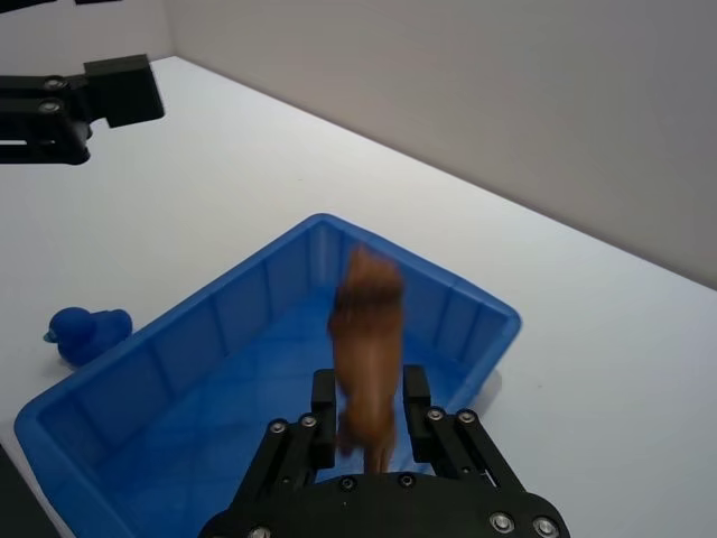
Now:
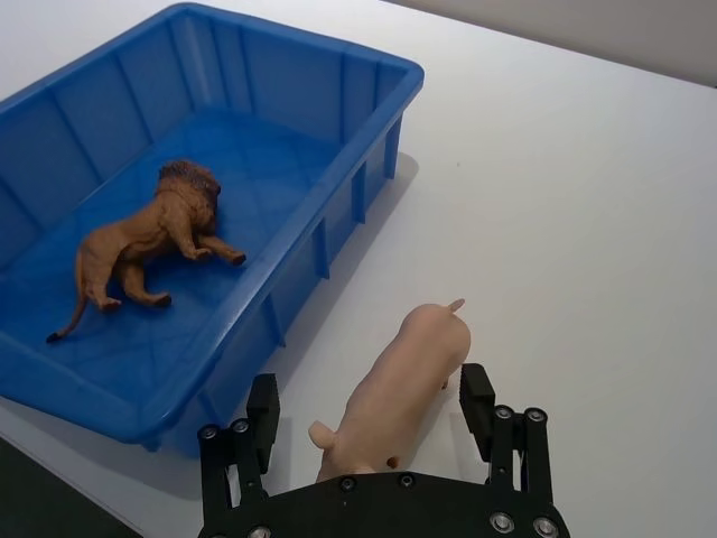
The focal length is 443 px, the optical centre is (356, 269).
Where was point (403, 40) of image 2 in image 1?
[498, 236]
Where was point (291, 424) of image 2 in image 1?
out of view
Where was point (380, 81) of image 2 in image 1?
[480, 317]
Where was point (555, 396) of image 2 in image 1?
out of view
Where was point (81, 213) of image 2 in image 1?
[206, 383]
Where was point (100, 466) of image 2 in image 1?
out of view
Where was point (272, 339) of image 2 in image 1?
out of view
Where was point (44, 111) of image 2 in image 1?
[203, 311]
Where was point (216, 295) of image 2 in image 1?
hidden
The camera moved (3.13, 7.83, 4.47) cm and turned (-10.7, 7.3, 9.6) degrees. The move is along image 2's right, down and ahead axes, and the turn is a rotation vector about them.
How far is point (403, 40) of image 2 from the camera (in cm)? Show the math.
Same point in image 1: (498, 236)
Lens distortion: small
Without the rotation = (498, 236) rotated by (10.7, -7.3, -9.6) degrees = (428, 134)
Shift in y = 134 − 40 = 94 px
Pixels from centre = 134 − 269 = -135 px
Depth = (focal length × move down − pixels from centre × move ahead) ÷ shift = (443 × 7.83 − (-135) × 4.47) ÷ 94 = (3468.69 − (-603.45)) ÷ 94 = 4072.14 ÷ 94 = 43.3 cm
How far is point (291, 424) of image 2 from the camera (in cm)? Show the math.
Same point in image 1: out of view, so can't triangulate
Depth by eye ≈ 19.7 cm
